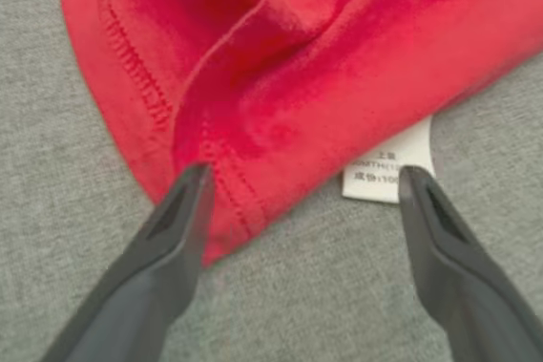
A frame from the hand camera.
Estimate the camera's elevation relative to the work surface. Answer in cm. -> 10.4 centimetres.
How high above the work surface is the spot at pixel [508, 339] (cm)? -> 4.2 centimetres.
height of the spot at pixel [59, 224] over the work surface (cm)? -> 0.0 centimetres.
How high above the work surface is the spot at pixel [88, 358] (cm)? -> 3.2 centimetres.
